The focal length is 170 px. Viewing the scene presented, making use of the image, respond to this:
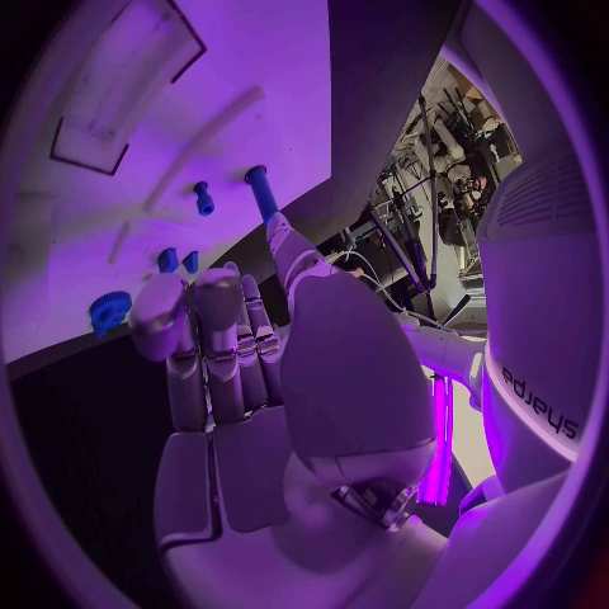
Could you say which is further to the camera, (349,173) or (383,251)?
(383,251)

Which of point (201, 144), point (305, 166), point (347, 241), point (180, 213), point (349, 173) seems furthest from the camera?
point (347, 241)

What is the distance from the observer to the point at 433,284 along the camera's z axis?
0.57 metres

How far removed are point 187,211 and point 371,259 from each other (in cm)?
154.6

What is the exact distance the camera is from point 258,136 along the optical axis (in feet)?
0.35

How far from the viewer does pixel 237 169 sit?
0.12 metres

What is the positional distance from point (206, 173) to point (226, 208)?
0.06 meters

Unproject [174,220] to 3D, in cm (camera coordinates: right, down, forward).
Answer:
(-11.7, -6.2, 12.7)

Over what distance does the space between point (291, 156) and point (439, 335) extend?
0.46 m

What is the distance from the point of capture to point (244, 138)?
0.10 metres

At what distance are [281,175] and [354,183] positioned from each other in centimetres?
19.7

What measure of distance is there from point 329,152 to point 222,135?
13.8 centimetres

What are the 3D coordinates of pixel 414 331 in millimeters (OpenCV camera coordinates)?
(316, 64, 408)

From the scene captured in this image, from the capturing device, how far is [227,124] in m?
0.08

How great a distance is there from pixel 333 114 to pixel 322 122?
12mm

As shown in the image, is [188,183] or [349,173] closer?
[188,183]

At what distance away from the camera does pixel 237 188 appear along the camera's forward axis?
147 millimetres

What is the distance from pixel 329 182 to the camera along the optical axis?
24.9cm

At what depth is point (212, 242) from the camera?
0.684ft

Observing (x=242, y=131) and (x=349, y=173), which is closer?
(x=242, y=131)

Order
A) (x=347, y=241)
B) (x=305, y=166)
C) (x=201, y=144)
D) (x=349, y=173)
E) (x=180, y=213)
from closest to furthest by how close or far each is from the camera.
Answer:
(x=201, y=144), (x=180, y=213), (x=305, y=166), (x=349, y=173), (x=347, y=241)

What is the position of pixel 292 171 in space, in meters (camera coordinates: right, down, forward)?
(-0.009, -0.121, 0.175)

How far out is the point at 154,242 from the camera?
13.0 cm
